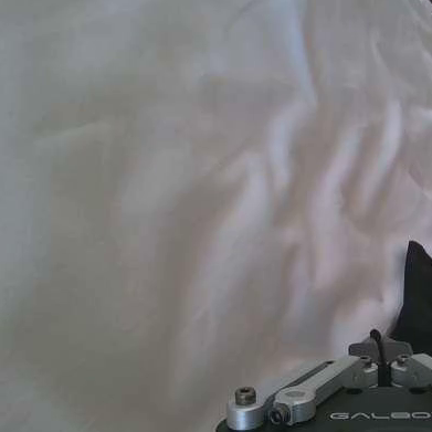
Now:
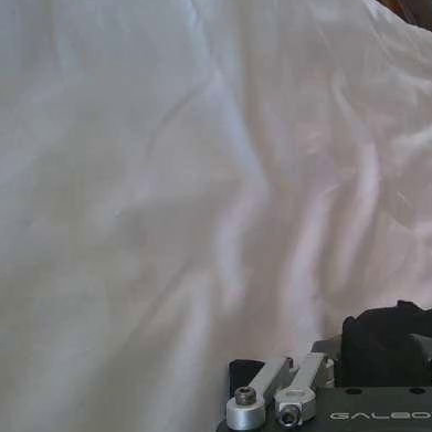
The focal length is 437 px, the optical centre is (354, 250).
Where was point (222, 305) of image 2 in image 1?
[272, 185]
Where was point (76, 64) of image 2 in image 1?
out of view
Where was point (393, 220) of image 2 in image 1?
[408, 175]
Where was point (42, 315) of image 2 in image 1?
[144, 132]
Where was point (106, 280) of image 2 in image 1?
[189, 125]
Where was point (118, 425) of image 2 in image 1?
[191, 246]
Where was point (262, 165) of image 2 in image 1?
[311, 80]
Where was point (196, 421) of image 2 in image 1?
[245, 270]
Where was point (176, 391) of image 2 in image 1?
[233, 239]
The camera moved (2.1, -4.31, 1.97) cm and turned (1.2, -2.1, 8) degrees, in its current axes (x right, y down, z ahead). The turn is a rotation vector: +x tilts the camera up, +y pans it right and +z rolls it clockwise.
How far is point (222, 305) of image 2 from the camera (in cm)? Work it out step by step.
Match in image 1: (272, 185)
Lens distortion: small
Without the rotation = (272, 185) rotated by (-1.2, 2.1, -8) degrees = (281, 205)
Parallax in y = 205 − 305 = -100 px
Pixels from centre = 205 − 250 = -45 px
Depth = (focal length × move down − pixels from centre × move ahead) / parallax = (437 × (-4.31) − (-45) × 1.97) / (-100) = (-1883.47 − (-88.65)) / (-100) = -1794.82 / (-100) = 17.9 cm
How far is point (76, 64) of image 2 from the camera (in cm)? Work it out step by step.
Match in image 1: out of view, so can't triangulate
Depth ≈ 15.6 cm
